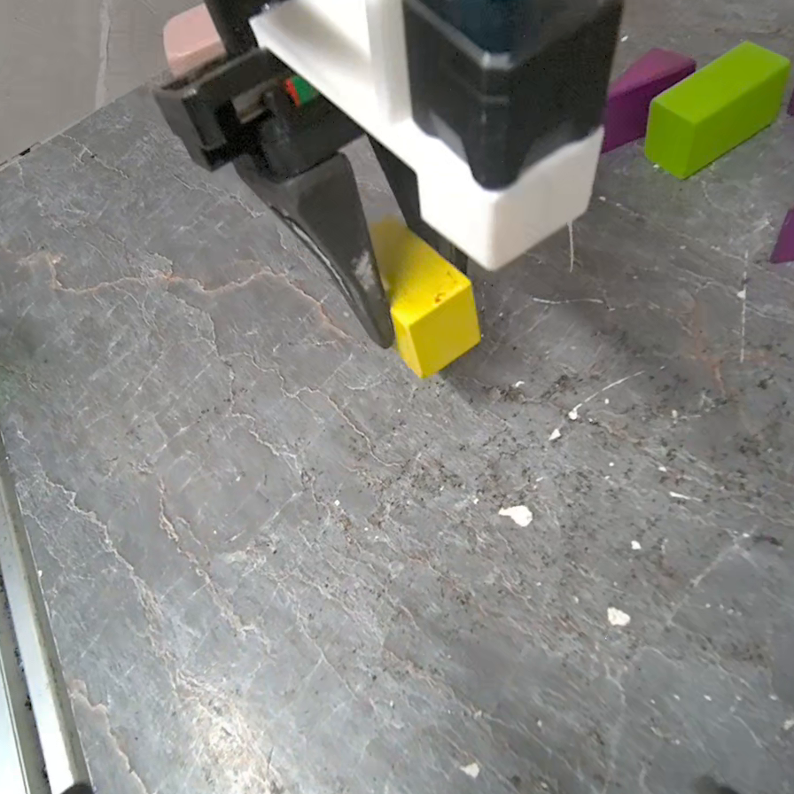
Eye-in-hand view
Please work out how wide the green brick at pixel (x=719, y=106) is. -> 1.6 inches.
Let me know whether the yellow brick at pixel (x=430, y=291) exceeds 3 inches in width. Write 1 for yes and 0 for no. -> 0
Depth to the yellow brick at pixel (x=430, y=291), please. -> 8.7 inches.
